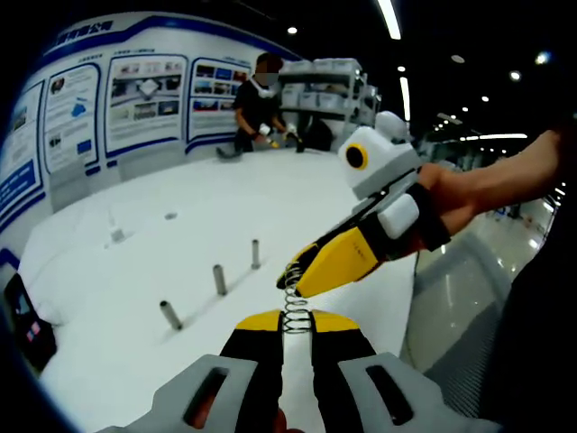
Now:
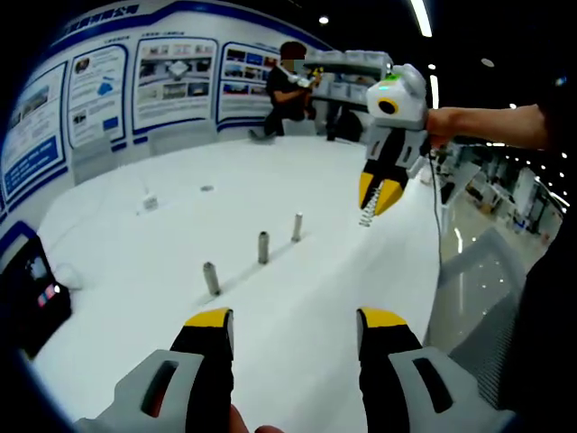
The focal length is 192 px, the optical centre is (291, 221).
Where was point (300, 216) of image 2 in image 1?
[257, 241]
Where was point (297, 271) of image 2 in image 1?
[256, 301]
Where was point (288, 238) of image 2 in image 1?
[248, 265]
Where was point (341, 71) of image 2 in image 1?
[310, 81]
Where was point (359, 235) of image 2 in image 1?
hidden
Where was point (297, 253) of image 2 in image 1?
[256, 281]
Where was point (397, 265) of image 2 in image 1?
[364, 284]
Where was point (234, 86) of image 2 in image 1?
[204, 102]
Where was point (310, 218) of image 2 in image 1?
[271, 242]
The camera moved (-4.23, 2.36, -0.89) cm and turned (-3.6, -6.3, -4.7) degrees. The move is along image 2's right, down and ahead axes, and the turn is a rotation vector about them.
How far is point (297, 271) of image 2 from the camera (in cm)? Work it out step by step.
In image 1: (256, 301)
Lens distortion: too large to triangulate
Depth by eye ≈ 29.6 cm
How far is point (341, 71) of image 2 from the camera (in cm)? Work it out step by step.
In image 1: (310, 81)
Lens distortion: too large to triangulate
Depth by eye ≈ 215.7 cm
